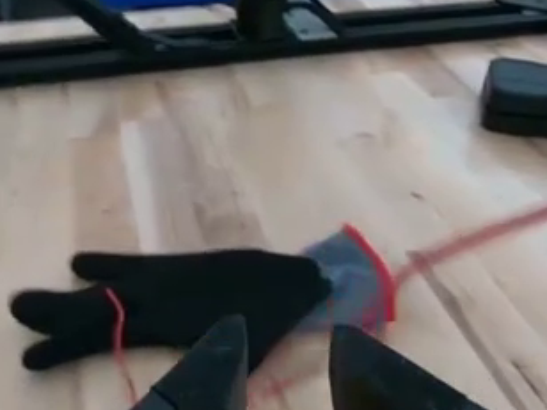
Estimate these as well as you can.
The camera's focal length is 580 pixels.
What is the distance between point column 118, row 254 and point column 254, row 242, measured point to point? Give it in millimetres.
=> It's about 96 millimetres.
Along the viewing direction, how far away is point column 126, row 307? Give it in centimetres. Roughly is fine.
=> Maybe 33 centimetres.
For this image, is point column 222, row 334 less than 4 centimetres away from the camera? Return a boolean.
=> false
